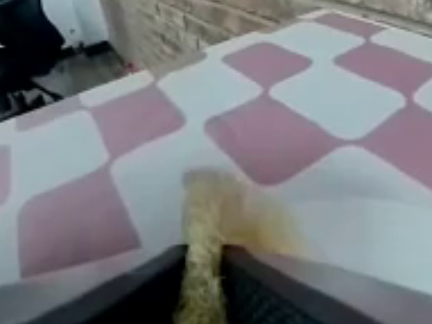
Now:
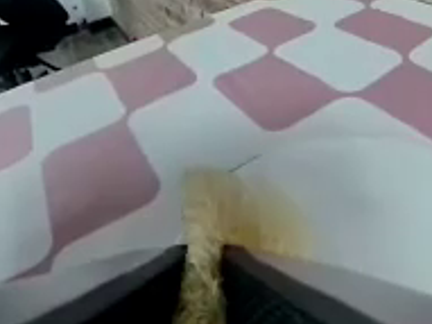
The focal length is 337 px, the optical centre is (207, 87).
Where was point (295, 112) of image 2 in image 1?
[290, 162]
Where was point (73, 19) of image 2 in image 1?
[69, 43]
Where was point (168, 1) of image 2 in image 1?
[164, 27]
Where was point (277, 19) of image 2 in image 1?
[272, 54]
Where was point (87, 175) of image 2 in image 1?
[63, 231]
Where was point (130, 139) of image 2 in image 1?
[111, 190]
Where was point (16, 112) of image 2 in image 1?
out of view
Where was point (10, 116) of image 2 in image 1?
out of view
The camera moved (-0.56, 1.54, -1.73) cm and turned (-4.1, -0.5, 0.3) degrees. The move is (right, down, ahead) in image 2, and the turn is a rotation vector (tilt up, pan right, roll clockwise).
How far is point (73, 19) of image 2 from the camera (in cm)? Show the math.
Match in image 1: (69, 43)
Lens distortion: too large to triangulate
Estimated depth ≈ 257.0 cm
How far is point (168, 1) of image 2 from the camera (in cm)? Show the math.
Match in image 1: (164, 27)
Lens distortion: small
With the camera's turn undone = (164, 27) rotated by (4.1, 0.5, -0.3) degrees = (166, 2)
Disparity in x = 166 − 168 = -2 px, too small to triangulate
Estimated depth ≈ 117.8 cm
